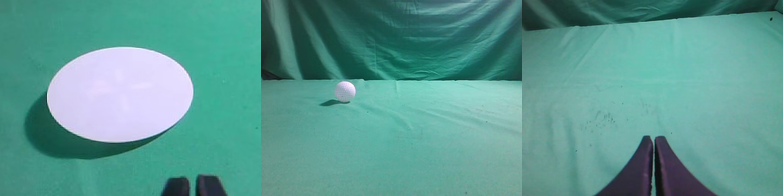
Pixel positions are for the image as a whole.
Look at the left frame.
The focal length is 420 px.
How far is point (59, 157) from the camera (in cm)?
30.6
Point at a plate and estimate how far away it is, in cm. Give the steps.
Pixel: (120, 93)
Edge pixels: (47, 95), (193, 95)
Size in the image = 193 - 47 = 146 px
Real size ~ 11.7 cm
Depth = focal length * real size / size in the image = 420 * 11.7 / 146 = 33.7 cm
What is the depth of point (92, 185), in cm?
28.2
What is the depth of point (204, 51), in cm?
38.9
